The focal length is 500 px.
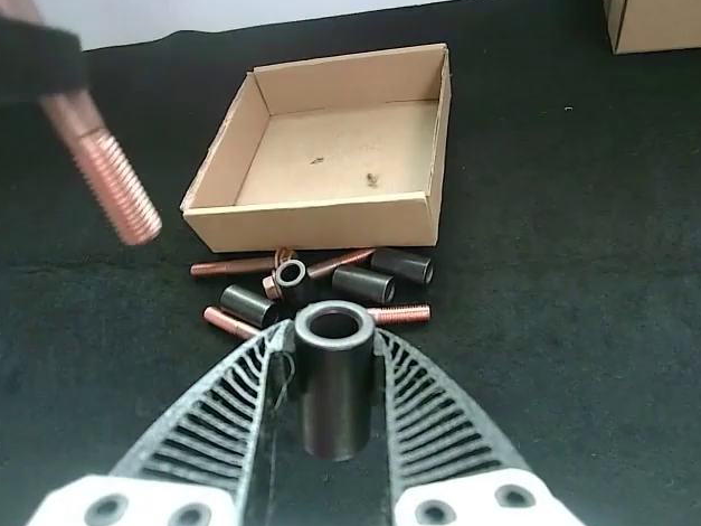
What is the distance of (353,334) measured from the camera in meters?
0.130

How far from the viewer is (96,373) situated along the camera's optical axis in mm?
314

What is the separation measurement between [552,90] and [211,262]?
0.274 metres

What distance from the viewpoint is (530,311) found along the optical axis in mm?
271

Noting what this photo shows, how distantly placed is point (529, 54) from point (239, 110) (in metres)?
0.232

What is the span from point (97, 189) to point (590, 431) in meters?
0.223

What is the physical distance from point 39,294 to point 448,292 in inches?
11.39

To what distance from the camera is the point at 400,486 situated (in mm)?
81

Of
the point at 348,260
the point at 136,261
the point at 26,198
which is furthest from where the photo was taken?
the point at 26,198

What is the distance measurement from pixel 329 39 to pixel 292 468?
1.261 feet

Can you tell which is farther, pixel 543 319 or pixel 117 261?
pixel 117 261

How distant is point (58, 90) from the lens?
4.14 inches

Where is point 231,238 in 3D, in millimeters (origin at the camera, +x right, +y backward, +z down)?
(-77, -331, -16)

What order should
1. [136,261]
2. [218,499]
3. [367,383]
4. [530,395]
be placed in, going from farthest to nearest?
[136,261], [530,395], [367,383], [218,499]

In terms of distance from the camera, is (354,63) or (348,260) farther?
(354,63)

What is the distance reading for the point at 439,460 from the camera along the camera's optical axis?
8.6 cm

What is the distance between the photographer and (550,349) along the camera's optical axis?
25.7 centimetres

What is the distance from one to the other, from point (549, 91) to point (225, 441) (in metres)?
0.362

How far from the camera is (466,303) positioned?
0.283 meters

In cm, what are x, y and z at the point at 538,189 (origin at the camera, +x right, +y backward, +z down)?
(11.9, -31.9, -4.7)

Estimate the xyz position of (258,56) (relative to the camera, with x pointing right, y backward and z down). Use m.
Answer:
(-0.088, -0.488, -0.198)

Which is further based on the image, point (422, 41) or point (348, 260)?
point (422, 41)

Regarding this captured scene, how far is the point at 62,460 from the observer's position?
28.5 cm
